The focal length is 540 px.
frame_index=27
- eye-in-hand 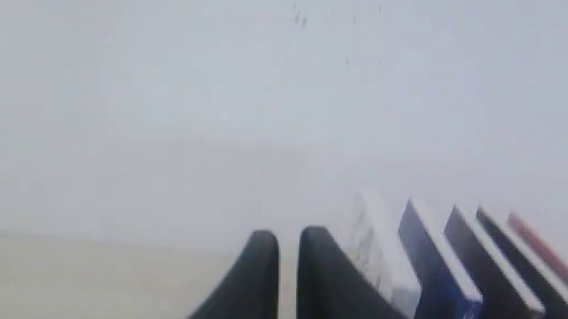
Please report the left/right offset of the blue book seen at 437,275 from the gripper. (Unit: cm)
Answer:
9.5cm right
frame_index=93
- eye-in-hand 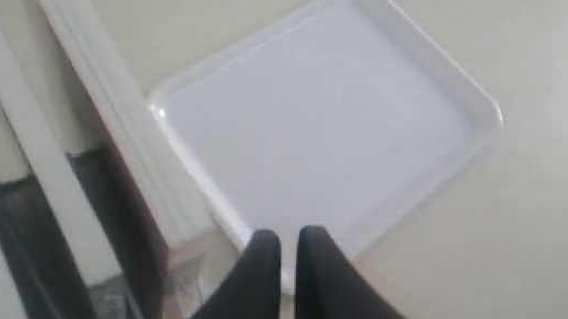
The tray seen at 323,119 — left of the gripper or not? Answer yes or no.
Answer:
no
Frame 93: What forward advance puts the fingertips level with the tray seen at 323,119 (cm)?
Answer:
around 32.1cm
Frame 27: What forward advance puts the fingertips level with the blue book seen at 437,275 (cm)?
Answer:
around 19.7cm
